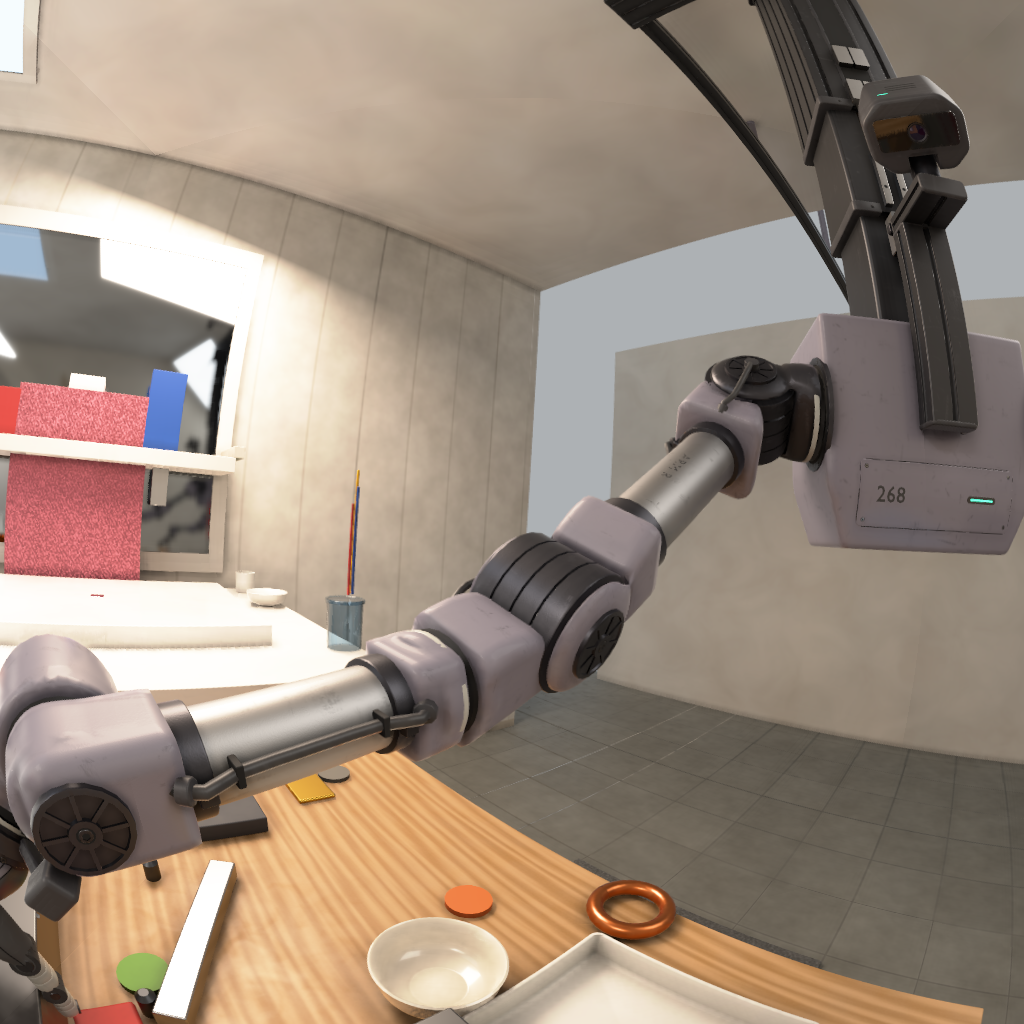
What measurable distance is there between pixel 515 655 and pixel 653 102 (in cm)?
182.2

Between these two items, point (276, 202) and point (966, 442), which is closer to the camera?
point (966, 442)

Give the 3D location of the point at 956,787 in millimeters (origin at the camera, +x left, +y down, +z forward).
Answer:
(-2156, 1336, 1659)

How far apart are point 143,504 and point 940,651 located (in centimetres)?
383.7

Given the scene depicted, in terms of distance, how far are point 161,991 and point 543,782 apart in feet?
7.25

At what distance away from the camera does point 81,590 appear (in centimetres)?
110.9

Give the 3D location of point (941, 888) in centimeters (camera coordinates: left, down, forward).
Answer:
(-145.3, 127.3, 102.5)

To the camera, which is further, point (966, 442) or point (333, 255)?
point (333, 255)

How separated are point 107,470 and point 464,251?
6.519ft

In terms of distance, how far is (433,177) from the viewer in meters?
1.86

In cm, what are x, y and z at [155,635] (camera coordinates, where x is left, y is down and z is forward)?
(75.2, 26.0, 91.5)

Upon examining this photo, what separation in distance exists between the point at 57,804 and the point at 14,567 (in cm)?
175.7

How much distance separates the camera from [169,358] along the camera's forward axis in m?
1.63

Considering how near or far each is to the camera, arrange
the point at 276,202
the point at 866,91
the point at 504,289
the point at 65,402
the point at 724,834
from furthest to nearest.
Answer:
the point at 504,289, the point at 276,202, the point at 724,834, the point at 65,402, the point at 866,91

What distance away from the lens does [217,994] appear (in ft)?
0.72

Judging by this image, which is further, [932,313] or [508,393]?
[508,393]

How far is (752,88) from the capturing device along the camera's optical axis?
1159mm

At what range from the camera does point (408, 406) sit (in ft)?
7.84

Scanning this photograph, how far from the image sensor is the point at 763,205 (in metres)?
1.79

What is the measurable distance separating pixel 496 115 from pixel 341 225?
37.76 inches

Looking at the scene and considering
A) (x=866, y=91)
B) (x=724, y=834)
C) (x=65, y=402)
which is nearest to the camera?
(x=866, y=91)

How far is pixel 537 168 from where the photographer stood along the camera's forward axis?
1777mm

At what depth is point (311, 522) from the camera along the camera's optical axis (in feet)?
6.83
